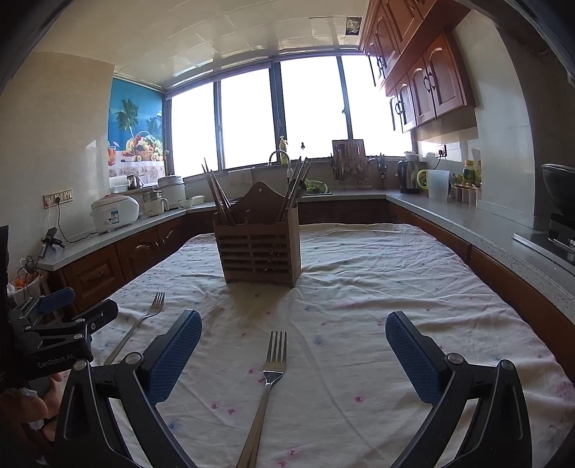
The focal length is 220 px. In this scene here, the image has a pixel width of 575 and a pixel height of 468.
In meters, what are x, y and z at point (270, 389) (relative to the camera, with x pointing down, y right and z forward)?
(0.139, -0.021, 0.183)

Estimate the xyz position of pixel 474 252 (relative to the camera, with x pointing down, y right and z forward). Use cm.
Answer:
(1.3, 45.1, 41.2)

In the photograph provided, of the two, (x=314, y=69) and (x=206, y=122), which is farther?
(x=206, y=122)

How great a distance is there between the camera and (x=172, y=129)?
2.066 metres

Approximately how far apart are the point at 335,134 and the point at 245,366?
2.083m

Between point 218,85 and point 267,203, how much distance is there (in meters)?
2.326

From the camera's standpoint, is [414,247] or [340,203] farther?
[340,203]

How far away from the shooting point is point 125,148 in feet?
4.842

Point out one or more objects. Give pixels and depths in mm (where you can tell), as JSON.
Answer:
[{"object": "stove", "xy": [553, 234]}, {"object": "kettle", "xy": [410, 176], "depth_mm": 1257}]

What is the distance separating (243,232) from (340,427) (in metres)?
0.324

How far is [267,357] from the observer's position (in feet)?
0.739

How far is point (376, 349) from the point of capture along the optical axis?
21.9cm

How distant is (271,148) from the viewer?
6.614 ft

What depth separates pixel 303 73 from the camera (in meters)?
1.720

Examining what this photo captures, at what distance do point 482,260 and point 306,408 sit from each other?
1.613ft

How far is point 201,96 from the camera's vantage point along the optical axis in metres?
1.912

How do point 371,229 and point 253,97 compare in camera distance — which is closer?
point 371,229

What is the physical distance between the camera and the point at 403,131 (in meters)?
1.373
